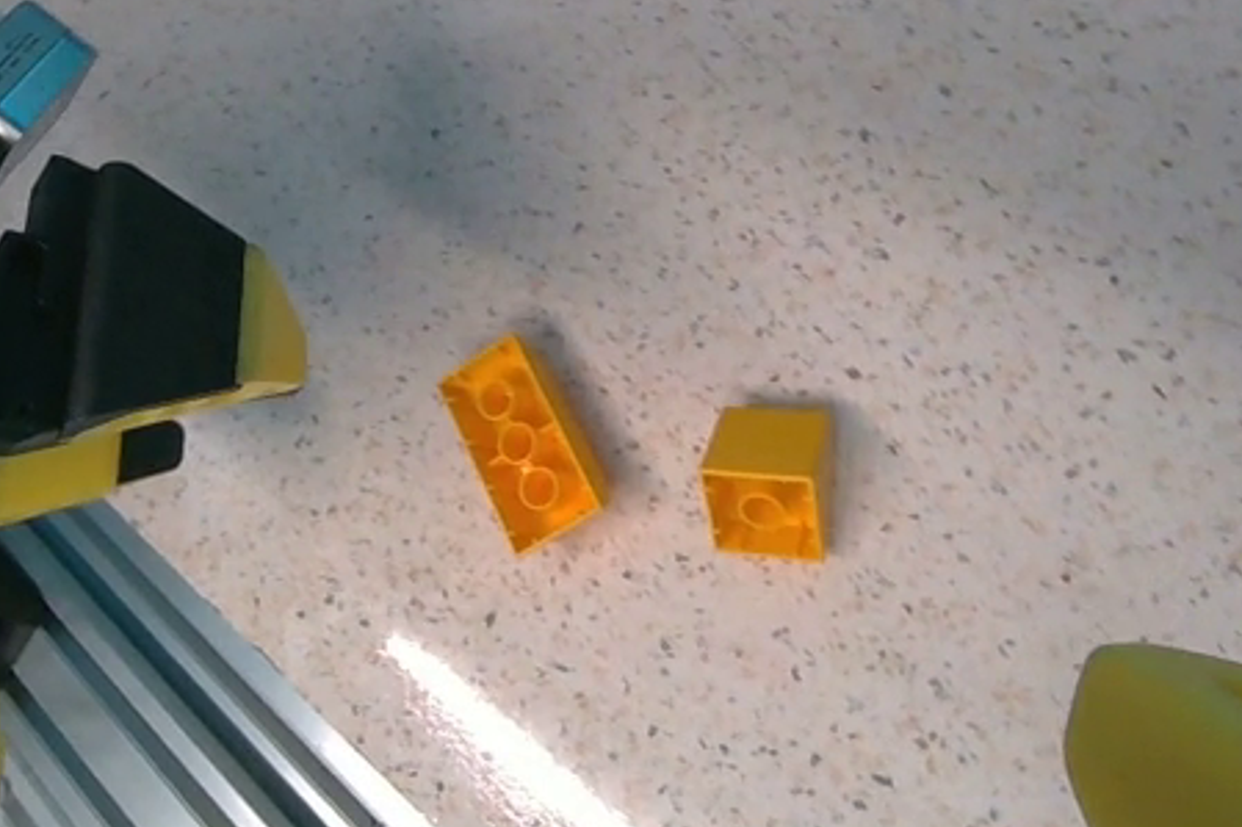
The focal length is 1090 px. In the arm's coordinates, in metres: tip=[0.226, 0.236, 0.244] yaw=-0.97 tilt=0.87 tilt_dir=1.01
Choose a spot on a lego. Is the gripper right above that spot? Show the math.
Lego: pixel (543, 474)
Where the gripper would land: (891, 665)
Gap right in the picture ≈ -0.094 m
Gap up in the picture ≈ 0.056 m
Picture right, in the arm's axes = (cos(yaw), sin(yaw)) = (cos(-0.97), sin(-0.97)) = (0.565, -0.825)
Picture up, in the arm's axes = (-sin(yaw), cos(yaw)) = (0.825, 0.565)
Move = gap right * picture right + gap up * picture up = -0.094 * (0.565, -0.825) + 0.056 * (0.825, 0.565) = (-0.007, 0.109) m
Goal = tip + move = (0.226, 0.236) + (-0.007, 0.109) = (0.219, 0.345) m
Distance to move = sqrt((-0.007)^2 + 0.109^2) = 0.109 m
Lined up (within 0.02 m)? 0.109 >= 0.02, so no
